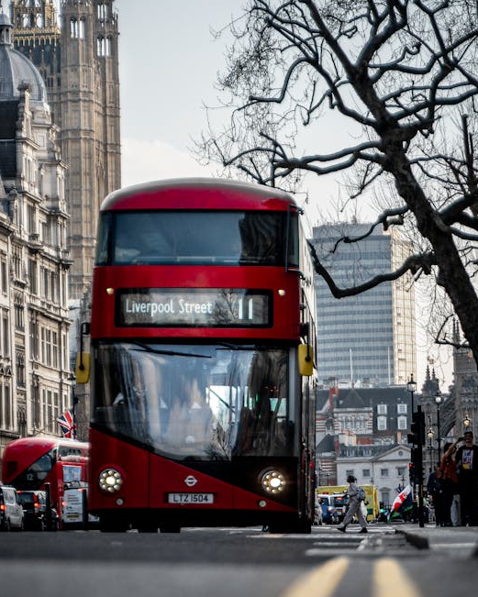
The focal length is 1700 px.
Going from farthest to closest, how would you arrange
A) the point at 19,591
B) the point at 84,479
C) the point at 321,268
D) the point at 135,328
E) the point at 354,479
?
the point at 84,479 > the point at 354,479 > the point at 321,268 > the point at 135,328 > the point at 19,591

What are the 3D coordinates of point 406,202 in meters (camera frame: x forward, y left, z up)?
(30.63, -3.03, 1.74)

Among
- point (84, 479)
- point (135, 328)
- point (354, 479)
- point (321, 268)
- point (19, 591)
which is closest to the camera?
point (19, 591)

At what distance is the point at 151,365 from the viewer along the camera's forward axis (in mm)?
20589

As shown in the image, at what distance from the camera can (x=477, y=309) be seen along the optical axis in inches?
1201

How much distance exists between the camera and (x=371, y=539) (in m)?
19.9

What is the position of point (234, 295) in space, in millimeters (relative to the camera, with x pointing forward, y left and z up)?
(20601, 55, 33)

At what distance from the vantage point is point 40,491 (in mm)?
62605

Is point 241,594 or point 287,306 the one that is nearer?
point 241,594

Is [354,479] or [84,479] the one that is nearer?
[354,479]

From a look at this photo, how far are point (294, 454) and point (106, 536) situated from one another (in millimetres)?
3301

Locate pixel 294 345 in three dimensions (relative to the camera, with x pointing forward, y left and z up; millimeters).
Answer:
(20774, -683, -571)

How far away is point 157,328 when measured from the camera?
67.4 feet

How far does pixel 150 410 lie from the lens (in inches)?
813

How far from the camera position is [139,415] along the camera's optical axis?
20651 millimetres

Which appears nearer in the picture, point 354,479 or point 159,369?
point 159,369

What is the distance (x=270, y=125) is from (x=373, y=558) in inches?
836

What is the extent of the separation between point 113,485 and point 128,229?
3126 millimetres

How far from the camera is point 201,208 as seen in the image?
21.2 m

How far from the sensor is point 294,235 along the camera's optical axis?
21104mm

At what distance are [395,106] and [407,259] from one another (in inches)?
115

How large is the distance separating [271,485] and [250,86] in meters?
12.6

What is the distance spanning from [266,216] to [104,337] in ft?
8.43
